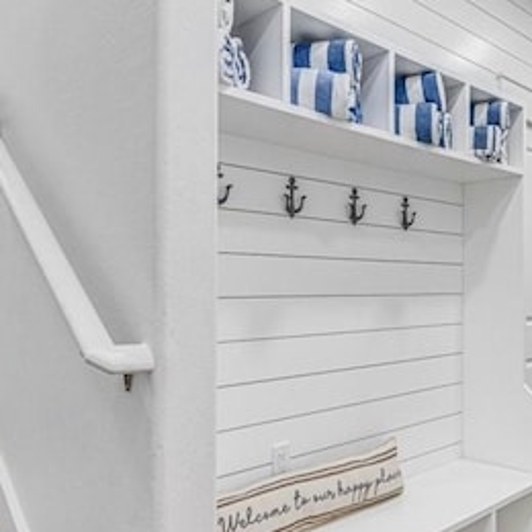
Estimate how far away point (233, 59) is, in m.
1.597
